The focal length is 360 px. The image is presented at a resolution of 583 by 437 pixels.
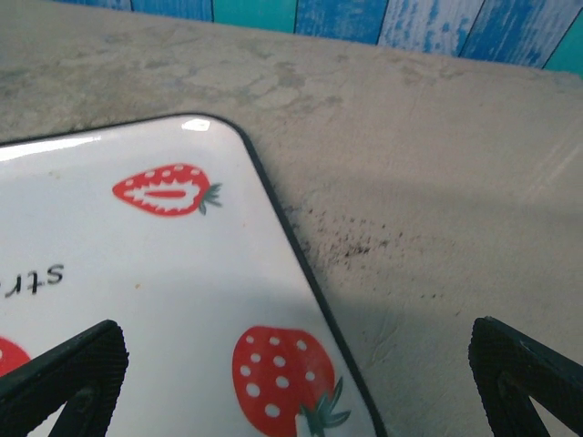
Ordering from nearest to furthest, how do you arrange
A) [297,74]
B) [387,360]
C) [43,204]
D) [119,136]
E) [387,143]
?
[387,360] → [43,204] → [119,136] → [387,143] → [297,74]

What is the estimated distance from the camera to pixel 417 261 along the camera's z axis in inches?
8.49

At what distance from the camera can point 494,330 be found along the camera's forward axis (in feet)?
0.28

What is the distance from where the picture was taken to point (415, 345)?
0.18 m

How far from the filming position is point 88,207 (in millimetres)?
218

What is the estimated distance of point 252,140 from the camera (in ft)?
0.90

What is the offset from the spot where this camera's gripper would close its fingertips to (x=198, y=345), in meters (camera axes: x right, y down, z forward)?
(-0.047, 0.030, 0.076)

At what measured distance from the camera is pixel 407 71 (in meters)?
0.36

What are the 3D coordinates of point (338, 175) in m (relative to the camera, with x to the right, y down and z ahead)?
(0.034, -0.030, 0.258)

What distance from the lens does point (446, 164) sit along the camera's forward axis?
275 millimetres

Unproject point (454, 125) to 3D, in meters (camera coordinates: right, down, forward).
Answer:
(0.141, -0.079, 0.309)

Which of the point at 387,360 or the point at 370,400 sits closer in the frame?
the point at 370,400

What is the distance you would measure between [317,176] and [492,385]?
18.7cm

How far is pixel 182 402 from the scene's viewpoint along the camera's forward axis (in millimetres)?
156

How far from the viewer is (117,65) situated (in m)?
0.33

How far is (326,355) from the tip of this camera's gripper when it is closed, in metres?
0.08

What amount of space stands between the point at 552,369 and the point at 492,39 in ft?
1.39

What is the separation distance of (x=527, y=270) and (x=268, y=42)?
319 mm

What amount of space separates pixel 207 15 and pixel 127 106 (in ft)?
0.61

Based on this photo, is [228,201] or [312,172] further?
[312,172]

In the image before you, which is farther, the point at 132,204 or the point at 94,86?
the point at 94,86

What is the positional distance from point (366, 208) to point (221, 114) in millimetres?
143

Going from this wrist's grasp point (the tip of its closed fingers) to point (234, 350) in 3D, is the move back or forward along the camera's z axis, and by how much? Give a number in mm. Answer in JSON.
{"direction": "forward", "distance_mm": 76}

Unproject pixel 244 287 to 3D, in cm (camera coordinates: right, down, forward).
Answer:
(-2.5, 3.8, 19.1)

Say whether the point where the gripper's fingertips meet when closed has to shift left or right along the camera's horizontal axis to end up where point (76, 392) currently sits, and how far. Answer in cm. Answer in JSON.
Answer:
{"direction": "left", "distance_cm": 4.8}

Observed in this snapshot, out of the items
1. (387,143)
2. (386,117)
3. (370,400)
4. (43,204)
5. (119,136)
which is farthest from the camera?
(386,117)

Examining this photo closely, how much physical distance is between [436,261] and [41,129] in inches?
11.60
